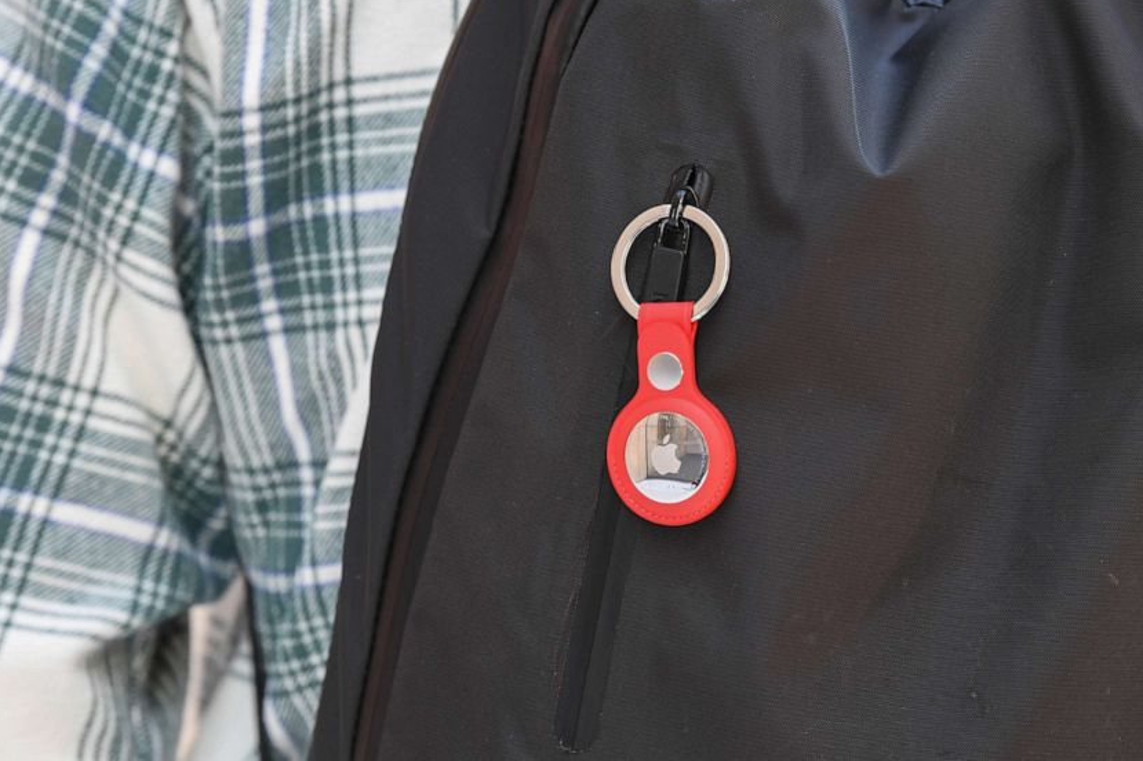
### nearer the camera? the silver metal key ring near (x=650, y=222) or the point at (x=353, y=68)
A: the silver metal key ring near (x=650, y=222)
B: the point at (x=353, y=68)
A

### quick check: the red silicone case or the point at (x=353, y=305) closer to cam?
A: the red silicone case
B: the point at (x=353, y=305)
A

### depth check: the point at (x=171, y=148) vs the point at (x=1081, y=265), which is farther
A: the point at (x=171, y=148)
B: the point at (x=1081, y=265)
A

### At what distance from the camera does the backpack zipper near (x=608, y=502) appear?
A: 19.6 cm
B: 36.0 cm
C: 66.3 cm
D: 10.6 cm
C

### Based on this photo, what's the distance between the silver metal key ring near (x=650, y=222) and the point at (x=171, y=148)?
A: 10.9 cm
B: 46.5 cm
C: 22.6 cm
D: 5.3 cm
C

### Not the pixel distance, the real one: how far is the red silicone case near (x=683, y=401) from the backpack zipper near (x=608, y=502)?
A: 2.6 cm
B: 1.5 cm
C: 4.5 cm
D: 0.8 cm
C

